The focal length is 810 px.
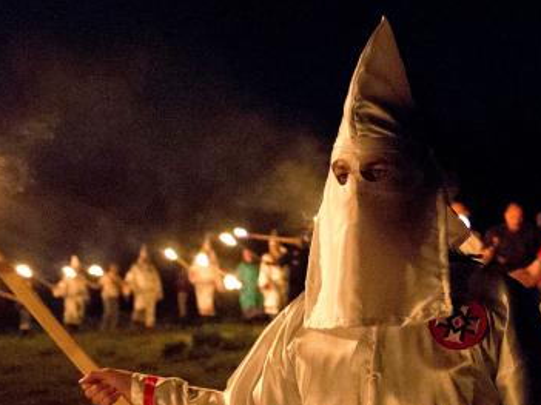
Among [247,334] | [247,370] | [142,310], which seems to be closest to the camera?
[247,370]

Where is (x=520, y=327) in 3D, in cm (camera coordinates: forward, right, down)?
(255, 79, 39)

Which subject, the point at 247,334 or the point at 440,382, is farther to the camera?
the point at 247,334

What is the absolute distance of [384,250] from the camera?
104 inches

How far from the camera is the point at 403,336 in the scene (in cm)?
260

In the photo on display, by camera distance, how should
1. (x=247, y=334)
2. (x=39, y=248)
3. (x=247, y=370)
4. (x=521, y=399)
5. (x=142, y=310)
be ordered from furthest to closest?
(x=39, y=248), (x=142, y=310), (x=247, y=334), (x=247, y=370), (x=521, y=399)

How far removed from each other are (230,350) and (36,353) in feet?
16.1

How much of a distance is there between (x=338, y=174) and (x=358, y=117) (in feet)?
0.65

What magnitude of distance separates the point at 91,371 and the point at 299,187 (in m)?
16.6

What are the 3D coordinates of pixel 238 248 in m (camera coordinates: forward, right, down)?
(32.76, -1.30, 1.87)

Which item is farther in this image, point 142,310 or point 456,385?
point 142,310

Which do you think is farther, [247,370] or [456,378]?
[247,370]

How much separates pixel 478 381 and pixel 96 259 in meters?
28.2

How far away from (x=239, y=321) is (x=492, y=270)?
16.8 m

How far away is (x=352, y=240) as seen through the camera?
266 cm

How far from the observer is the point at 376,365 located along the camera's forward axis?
8.43 ft

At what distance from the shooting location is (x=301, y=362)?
278cm

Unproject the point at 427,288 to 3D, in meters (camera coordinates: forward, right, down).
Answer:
(2.59, 0.50, 0.28)

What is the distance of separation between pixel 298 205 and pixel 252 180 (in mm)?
9649

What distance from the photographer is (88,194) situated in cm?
5012

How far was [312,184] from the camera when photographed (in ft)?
60.8

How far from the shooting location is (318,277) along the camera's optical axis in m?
2.75

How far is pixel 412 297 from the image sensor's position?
2.59 m
